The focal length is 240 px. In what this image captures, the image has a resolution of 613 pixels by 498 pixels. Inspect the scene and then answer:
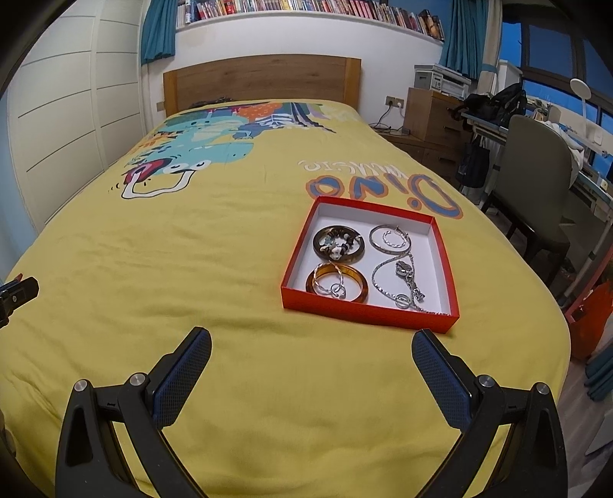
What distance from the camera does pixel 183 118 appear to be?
1.176 m

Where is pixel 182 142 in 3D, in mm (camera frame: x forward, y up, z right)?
(848, 533, -581)

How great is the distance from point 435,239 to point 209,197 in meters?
0.428

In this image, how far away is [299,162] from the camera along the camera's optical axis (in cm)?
60.2

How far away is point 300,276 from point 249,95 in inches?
69.60

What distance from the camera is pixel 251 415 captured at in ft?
0.550

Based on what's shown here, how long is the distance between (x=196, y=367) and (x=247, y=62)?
197.6cm

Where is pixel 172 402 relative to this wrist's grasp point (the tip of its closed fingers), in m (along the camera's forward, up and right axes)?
(-0.066, -0.014, -0.051)

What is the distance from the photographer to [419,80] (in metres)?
1.352

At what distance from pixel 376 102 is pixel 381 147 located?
3.913ft

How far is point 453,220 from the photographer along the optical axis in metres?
0.417

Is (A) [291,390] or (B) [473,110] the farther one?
(B) [473,110]

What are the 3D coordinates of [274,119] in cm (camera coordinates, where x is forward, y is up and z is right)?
(114.2, 79.6, -20.7)

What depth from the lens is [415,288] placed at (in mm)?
293

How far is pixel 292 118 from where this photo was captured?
1.154 metres

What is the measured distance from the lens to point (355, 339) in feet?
0.755

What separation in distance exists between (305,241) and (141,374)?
0.938ft

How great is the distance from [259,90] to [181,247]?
1.677 meters

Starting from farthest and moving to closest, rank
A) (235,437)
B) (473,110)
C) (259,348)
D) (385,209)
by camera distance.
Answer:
(473,110) > (385,209) > (259,348) > (235,437)

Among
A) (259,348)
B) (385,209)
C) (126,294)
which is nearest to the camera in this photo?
(259,348)

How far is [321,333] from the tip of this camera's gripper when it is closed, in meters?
0.115

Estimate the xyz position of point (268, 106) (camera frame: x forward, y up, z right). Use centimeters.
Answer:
(122.4, 96.1, -26.8)

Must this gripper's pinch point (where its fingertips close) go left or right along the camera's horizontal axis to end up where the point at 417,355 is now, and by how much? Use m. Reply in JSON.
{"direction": "right", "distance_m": 0.050}

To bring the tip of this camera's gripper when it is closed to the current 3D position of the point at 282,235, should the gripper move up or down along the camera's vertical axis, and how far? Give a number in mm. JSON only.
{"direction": "up", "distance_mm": 77}

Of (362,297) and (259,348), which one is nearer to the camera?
(259,348)

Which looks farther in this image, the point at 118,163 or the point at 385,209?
the point at 118,163

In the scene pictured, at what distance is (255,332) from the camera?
23.6 centimetres
